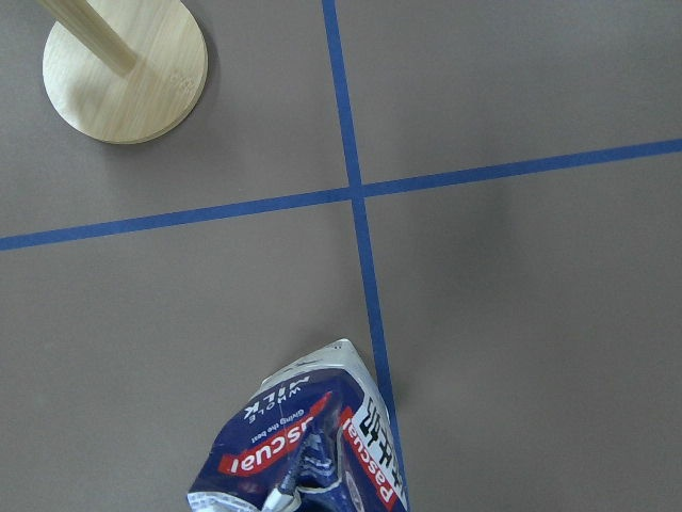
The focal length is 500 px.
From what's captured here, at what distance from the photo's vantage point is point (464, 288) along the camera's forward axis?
0.374 m

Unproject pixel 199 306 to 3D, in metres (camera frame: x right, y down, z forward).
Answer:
(-0.108, 0.036, 0.379)

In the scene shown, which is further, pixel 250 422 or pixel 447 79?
pixel 447 79

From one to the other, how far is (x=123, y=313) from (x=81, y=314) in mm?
32

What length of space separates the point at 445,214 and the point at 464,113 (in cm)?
8.0

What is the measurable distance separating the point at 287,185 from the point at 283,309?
96mm

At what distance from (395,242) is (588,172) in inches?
6.14

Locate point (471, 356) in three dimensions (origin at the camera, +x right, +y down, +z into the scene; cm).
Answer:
(9.7, 7.3, 37.2)

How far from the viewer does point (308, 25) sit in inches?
15.31

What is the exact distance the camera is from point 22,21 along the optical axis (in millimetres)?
395

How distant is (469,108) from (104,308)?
0.320 metres

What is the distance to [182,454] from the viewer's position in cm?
37.3

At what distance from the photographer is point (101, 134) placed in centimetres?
37.6

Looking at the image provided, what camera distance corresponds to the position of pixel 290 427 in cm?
21.6

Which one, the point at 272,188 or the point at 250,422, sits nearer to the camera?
the point at 250,422

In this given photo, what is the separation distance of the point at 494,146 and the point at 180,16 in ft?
0.854

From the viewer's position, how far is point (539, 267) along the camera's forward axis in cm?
37.4

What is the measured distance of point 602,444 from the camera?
36.6 centimetres

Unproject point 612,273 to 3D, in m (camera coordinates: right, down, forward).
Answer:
(0.203, 0.011, 0.372)

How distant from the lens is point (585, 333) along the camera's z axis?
370 millimetres
